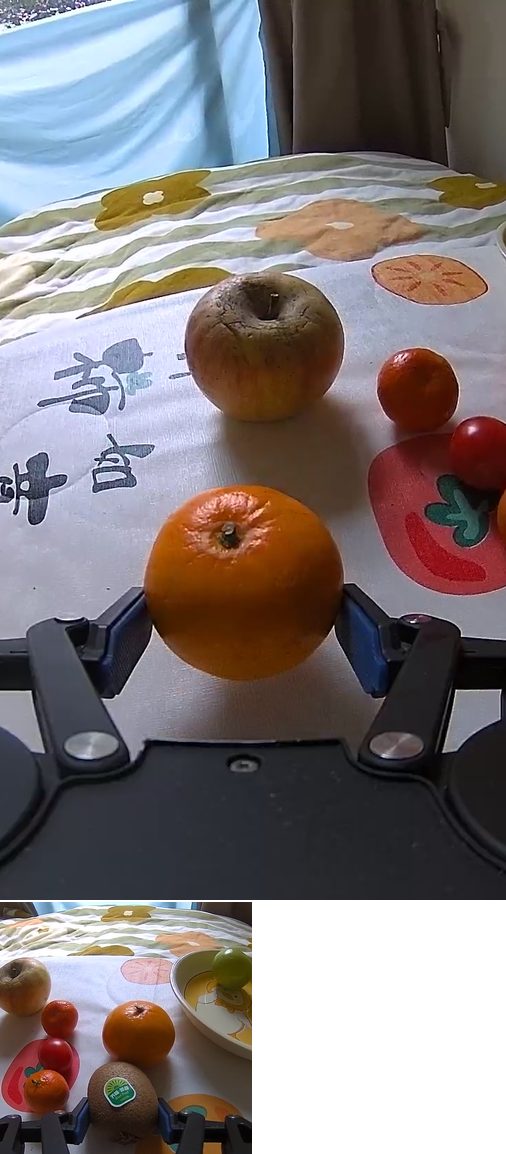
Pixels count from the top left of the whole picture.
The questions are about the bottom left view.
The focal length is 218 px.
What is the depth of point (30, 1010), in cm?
23.1
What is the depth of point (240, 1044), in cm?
15.9
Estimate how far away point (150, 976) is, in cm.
28.4
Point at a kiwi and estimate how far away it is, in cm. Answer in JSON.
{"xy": [123, 1102], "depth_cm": 11.8}
